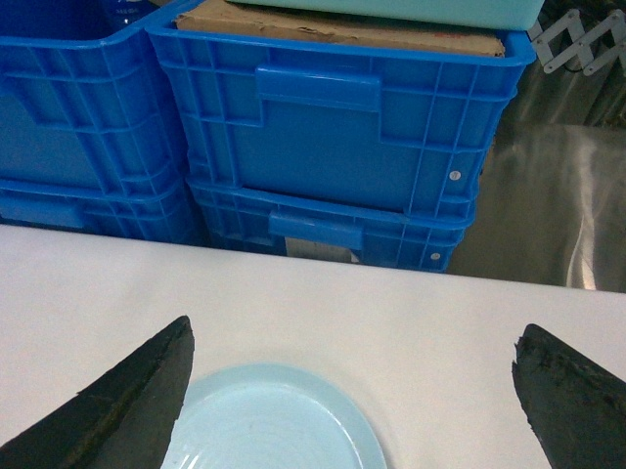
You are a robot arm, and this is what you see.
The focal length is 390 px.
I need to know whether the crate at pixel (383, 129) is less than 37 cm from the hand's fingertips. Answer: yes
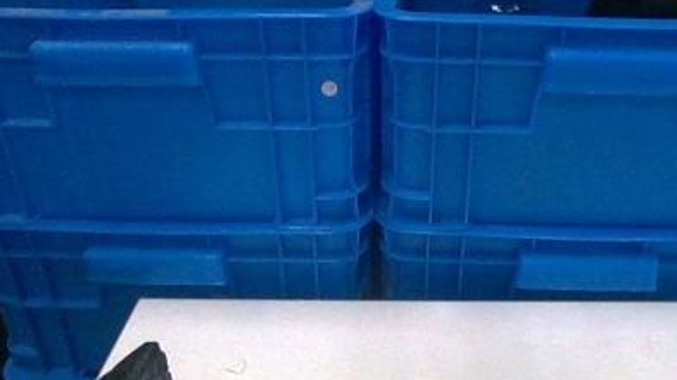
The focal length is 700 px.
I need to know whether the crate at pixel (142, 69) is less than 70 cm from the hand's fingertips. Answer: yes
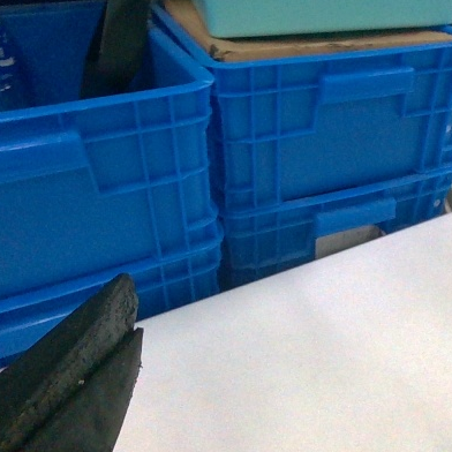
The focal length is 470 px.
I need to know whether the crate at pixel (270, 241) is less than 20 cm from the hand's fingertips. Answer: no
